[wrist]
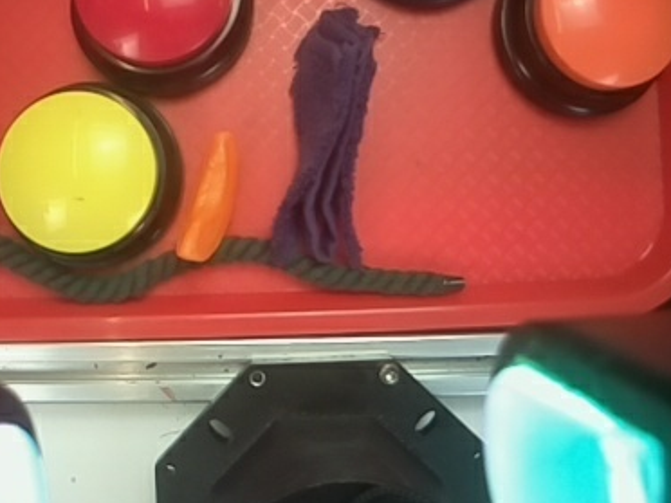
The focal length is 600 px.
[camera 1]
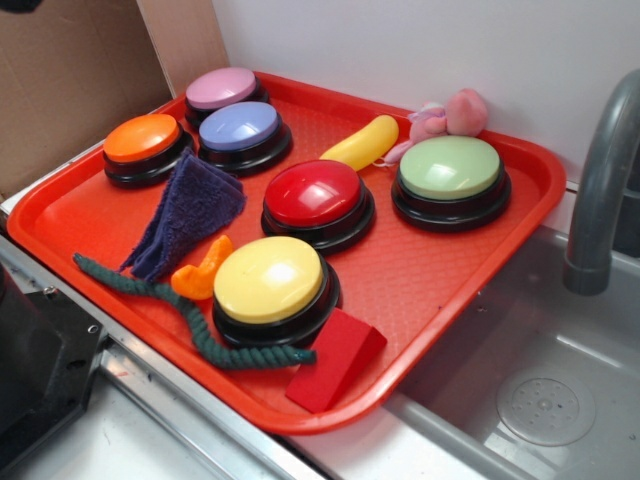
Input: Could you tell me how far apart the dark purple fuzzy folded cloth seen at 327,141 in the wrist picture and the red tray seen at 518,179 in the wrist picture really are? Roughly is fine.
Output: 11 centimeters
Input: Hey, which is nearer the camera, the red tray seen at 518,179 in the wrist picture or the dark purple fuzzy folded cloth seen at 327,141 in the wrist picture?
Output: The dark purple fuzzy folded cloth
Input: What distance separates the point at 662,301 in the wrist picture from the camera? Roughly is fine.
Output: 29 centimeters
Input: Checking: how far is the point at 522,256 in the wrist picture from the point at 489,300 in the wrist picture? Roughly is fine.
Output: 3 centimeters
